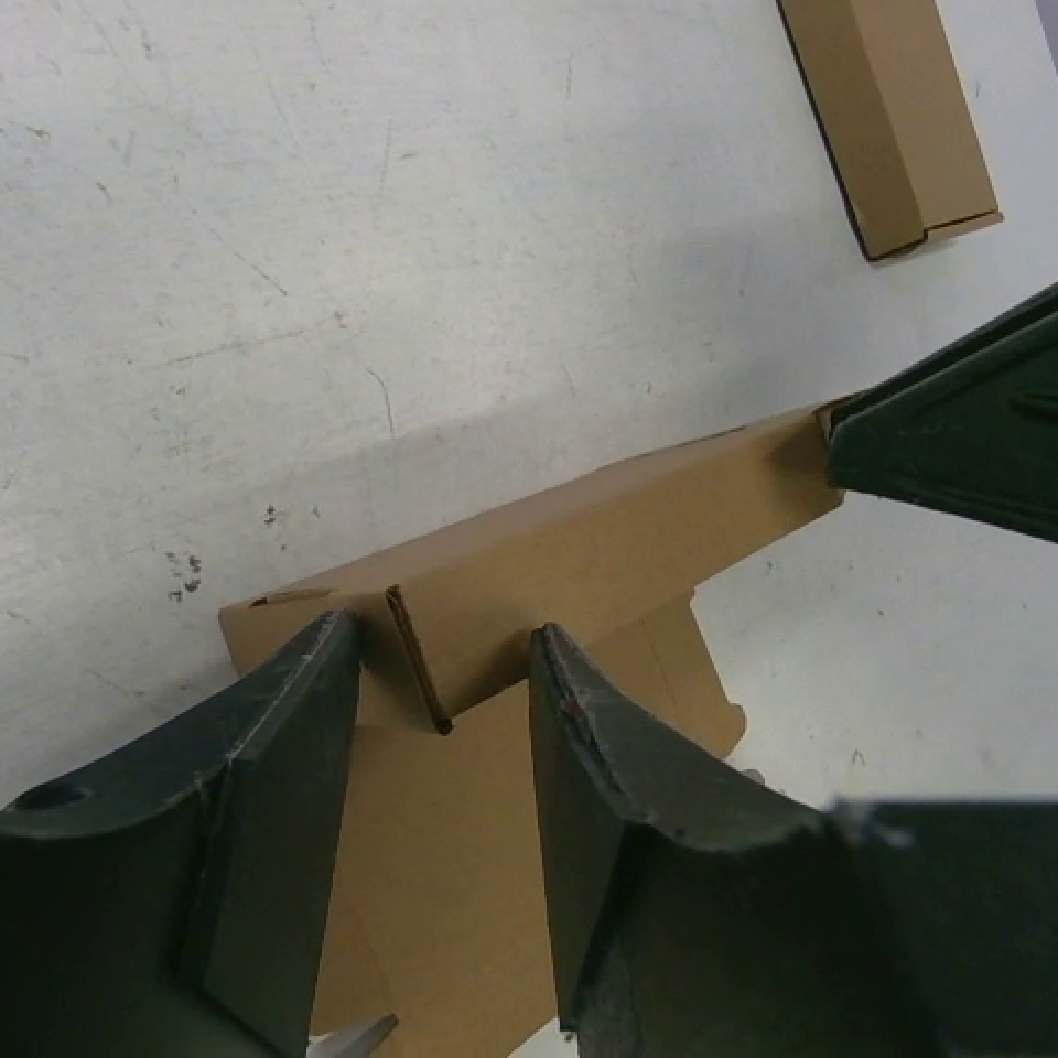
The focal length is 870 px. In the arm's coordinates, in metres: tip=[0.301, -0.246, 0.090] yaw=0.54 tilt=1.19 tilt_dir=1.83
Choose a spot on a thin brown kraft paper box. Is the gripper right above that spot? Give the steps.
Thin brown kraft paper box: at (437, 920)
Where the gripper would land: (440, 638)
Gap right in the picture ~ 0.044 m
Gap up in the picture ~ -0.063 m
Picture right, in the arm's axes = (cos(yaw), sin(yaw)) = (cos(0.54), sin(0.54)) = (0.858, 0.514)
Picture up, in the arm's axes = (-sin(yaw), cos(yaw)) = (-0.514, 0.858)
Move = gap right * picture right + gap up * picture up = 0.044 * (0.858, 0.514) + (-0.063) * (-0.514, 0.858) = (0.070, -0.031) m
Goal = tip + move = (0.301, -0.246) + (0.070, -0.031) = (0.371, -0.277) m
Length of the move = sqrt(0.070**2 + (-0.031)**2) = 0.077 m
Lined up (within 0.02 m)? 0.077 >= 0.02, so no
